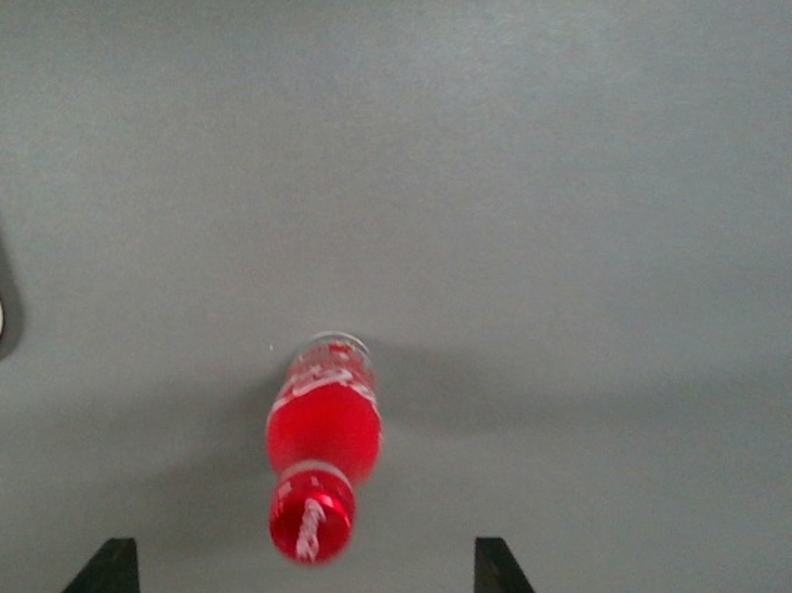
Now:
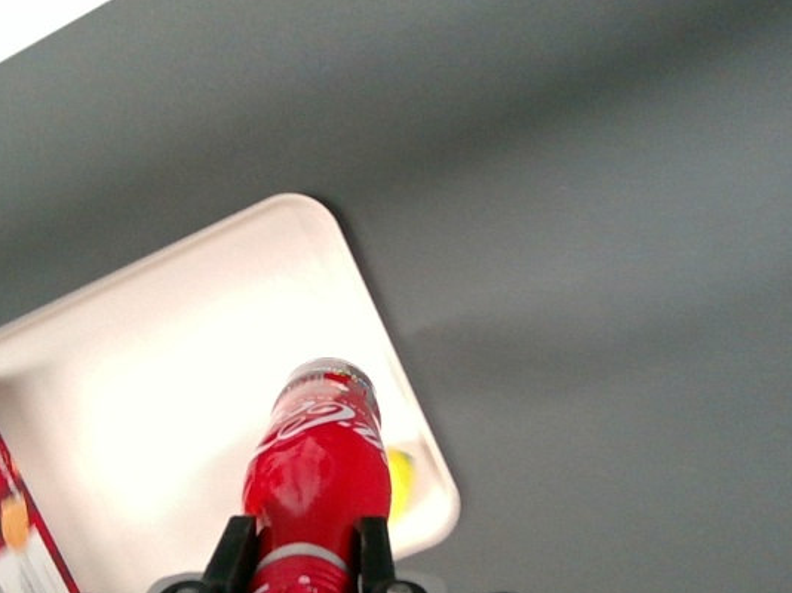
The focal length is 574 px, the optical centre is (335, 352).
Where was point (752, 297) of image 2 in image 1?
[358, 160]
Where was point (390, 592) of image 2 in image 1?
on the gripper
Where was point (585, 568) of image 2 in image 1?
[131, 432]
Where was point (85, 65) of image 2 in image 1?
out of view
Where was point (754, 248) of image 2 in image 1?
[368, 100]
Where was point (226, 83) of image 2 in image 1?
out of view
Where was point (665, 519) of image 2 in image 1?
[225, 397]
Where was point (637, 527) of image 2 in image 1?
[193, 398]
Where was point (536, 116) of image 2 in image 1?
out of view
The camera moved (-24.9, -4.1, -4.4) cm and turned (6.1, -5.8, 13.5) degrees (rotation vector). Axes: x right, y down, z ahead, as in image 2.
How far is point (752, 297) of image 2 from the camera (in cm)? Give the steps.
Match in image 1: (358, 160)
Lens distortion: small
Corrected for the turn = (358, 160) rotated by (-6.1, 5.8, -13.5) degrees = (377, 218)
Disparity in x = 377 − 752 = -375 px
Pixels from centre = 377 − 335 = 42 px
Depth = (focal length × move right − pixels from centre × move ahead) ÷ disparity = (574 × (-24.9) − 42 × (-4.4)) ÷ (-375) = (-14292.6 − (-184.8)) ÷ (-375) = -14107.8 ÷ (-375) = 37.6 cm
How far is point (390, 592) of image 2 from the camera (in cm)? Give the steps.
Match in image 1: it moves with the camera, so can't triangulate
Estimated depth ≈ 10.7 cm
